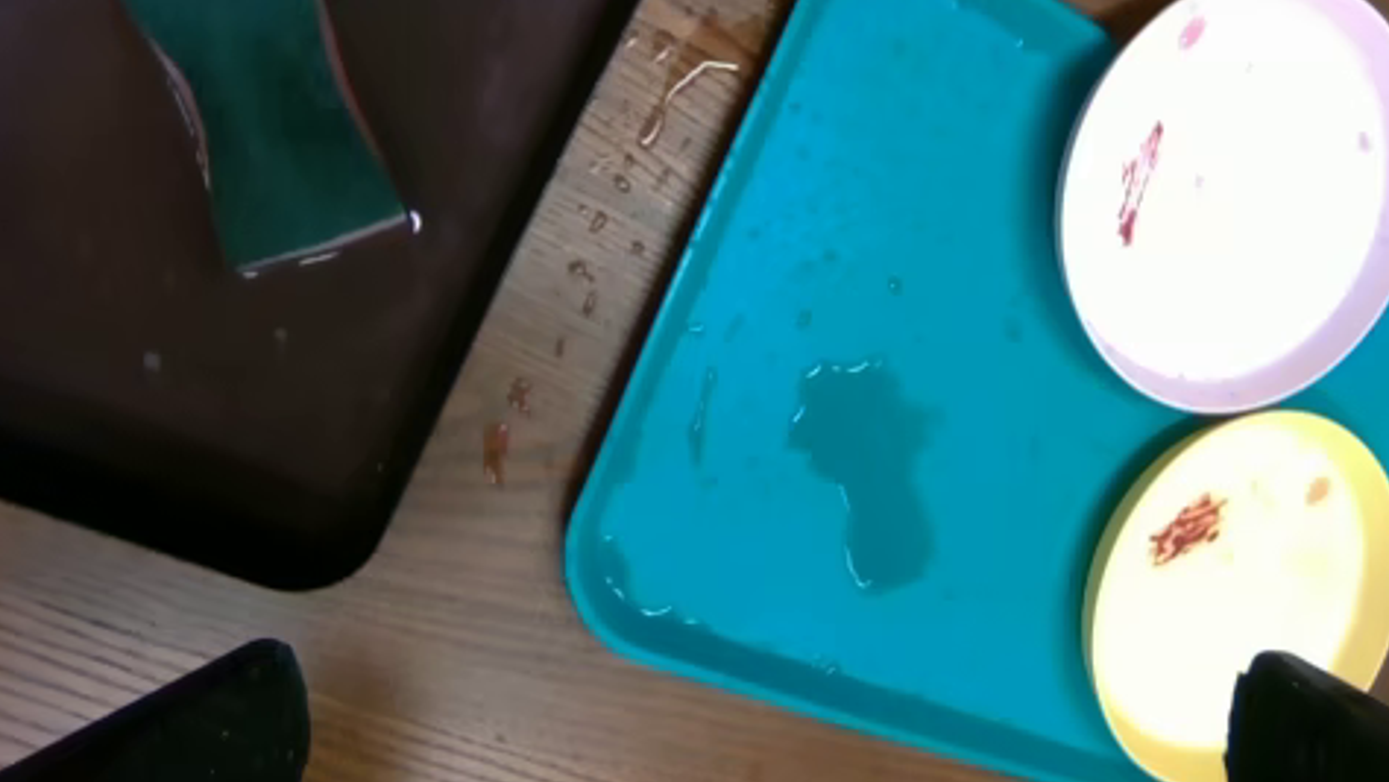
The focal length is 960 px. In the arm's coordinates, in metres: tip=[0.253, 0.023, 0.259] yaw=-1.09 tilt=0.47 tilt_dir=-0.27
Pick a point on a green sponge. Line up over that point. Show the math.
Green sponge: at (262, 106)
Going straight down, the gripper lands at: (525, 364)
Offset right in the image ≈ -0.079 m
Offset up in the image ≈ 0.084 m
Image right, in the arm's axes = (cos(yaw), sin(yaw)) = (cos(-1.09), sin(-1.09)) = (0.462, -0.887)
Image up, in the arm's axes = (-sin(yaw), cos(yaw)) = (0.887, 0.462)
Move = offset right × image right + offset up × image up = -0.079 × (0.462, -0.887) + 0.084 × (0.887, 0.462) = (0.038, 0.109) m
Target = tip + move = (0.253, 0.023) + (0.038, 0.109) = (0.291, 0.132) m
Distance to move = √(0.038² + 0.109²) = 0.115 m
Lined up before the move (within 0.02 m)? 0.115 ≥ 0.02, so no
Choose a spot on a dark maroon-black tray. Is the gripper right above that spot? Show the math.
Dark maroon-black tray: at (4, 385)
Going straight down, the gripper lands at: (525, 364)
Offset right in the image ≈ -0.160 m
Offset up in the image ≈ -0.001 m
Image right, in the arm's axes = (cos(yaw), sin(yaw)) = (cos(-1.09), sin(-1.09)) = (0.462, -0.887)
Image up, in the arm's axes = (-sin(yaw), cos(yaw)) = (0.887, 0.462)
Move = offset right × image right + offset up × image up = -0.160 × (0.462, -0.887) + (-0.001) × (0.887, 0.462) = (-0.075, 0.141) m
Target = tip + move = (0.253, 0.023) + (-0.075, 0.141) = (0.178, 0.164) m
Distance to move = √((-0.075)² + 0.141²) = 0.160 m
Lined up (within 0.02 m)? 0.160 ≥ 0.02, so no
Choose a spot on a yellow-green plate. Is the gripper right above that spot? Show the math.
Yellow-green plate: at (1243, 596)
Going straight down, the gripper lands at: (525, 364)
Offset right in the image ≈ 0.339 m
Offset up in the image ≈ -0.124 m
Image right, in the arm's axes = (cos(yaw), sin(yaw)) = (cos(-1.09), sin(-1.09)) = (0.462, -0.887)
Image up, in the arm's axes = (-sin(yaw), cos(yaw)) = (0.887, 0.462)
Move = offset right × image right + offset up × image up = 0.339 × (0.462, -0.887) + (-0.124) × (0.887, 0.462) = (0.047, -0.358) m
Target = tip + move = (0.253, 0.023) + (0.047, -0.358) = (0.300, -0.335) m
Distance to move = √(0.047² + (-0.358)²) = 0.361 m
Lined up (within 0.02 m)? 0.361 ≥ 0.02, so no
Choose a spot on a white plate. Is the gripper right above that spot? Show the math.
White plate: at (1243, 185)
Going straight down, the gripper lands at: (525, 364)
Offset right in the image ≈ 0.309 m
Offset up in the image ≈ 0.073 m
Image right, in the arm's axes = (cos(yaw), sin(yaw)) = (cos(-1.09), sin(-1.09)) = (0.462, -0.887)
Image up, in the arm's axes = (-sin(yaw), cos(yaw)) = (0.887, 0.462)
Move = offset right × image right + offset up × image up = 0.309 × (0.462, -0.887) + 0.073 × (0.887, 0.462) = (0.208, -0.240) m
Target = tip + move = (0.253, 0.023) + (0.208, -0.240) = (0.461, -0.217) m
Distance to move = √(0.208² + (-0.240)²) = 0.318 m
Lined up (within 0.02 m)? 0.318 ≥ 0.02, so no
